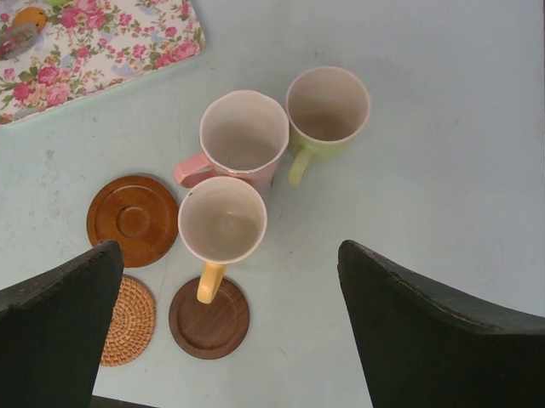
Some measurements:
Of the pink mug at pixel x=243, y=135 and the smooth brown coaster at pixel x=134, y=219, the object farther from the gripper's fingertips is the smooth brown coaster.
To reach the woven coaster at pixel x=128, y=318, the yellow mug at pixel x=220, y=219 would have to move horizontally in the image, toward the left.
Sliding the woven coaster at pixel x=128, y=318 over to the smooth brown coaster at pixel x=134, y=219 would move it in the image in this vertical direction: up.
